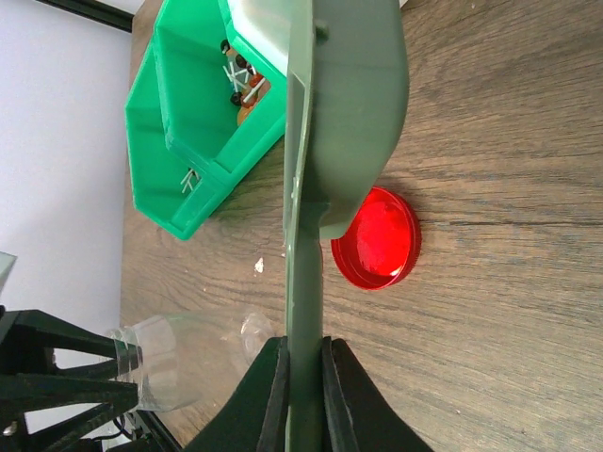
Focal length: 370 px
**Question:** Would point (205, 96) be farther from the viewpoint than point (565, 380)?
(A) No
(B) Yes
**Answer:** B

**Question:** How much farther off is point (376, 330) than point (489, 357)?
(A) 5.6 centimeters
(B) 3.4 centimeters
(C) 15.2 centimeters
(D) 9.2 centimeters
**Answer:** A

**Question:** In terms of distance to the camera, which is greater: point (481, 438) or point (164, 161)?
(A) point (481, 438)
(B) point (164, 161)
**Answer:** B

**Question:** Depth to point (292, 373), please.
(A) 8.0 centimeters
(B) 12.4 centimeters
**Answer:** A

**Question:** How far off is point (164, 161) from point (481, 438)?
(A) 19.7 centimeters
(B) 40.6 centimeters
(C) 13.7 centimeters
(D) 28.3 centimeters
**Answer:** B

